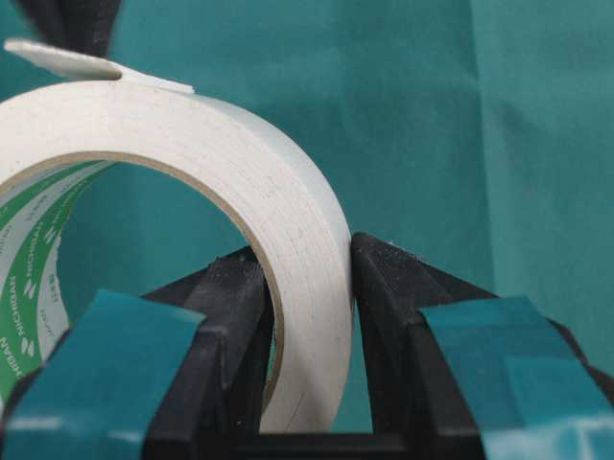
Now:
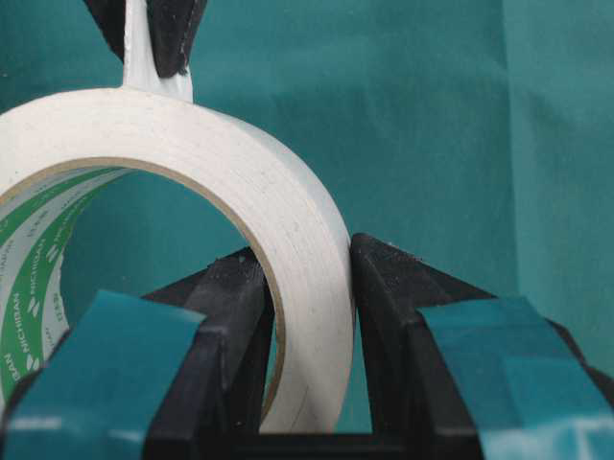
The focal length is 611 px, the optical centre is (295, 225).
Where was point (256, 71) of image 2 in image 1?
[232, 86]
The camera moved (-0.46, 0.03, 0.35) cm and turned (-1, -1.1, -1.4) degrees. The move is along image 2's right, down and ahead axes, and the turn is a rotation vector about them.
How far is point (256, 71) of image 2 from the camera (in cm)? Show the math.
Match in image 1: (232, 86)
Lens distortion: small
Without the rotation = (232, 86) rotated by (1, 1.1, 1.4) degrees = (247, 74)
Shift in x = 247 - 256 = -9 px, too small to triangulate
Estimated depth ~ 29.5 cm
